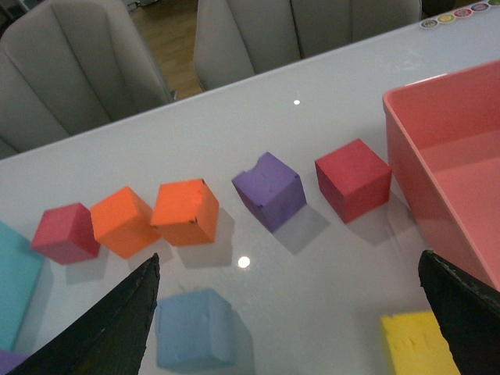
Turned upside down, would this picture show the orange cube located at column 186, row 208 on the gripper's left? Answer in JSON. -> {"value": "no"}
Sharing only one half of the picture, right or left, which half would mostly leave out the pink bin located at column 455, row 226? Answer in JSON. -> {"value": "left"}
If someone blew on the pink cube located at column 353, row 175 from the side facing the middle of the photo, which way would it drift in the image, left or right? Answer in JSON. -> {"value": "right"}
If this photo is mirrored horizontally, which side of the pink cube located at column 353, row 175 will the orange cube located at column 186, row 208 be on, right or left? Answer in JSON. -> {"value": "right"}
Moving the pink bin located at column 455, row 226 away from the photo's centre by pushing: which side is the pusher on, right or left? Answer in JSON. -> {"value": "left"}
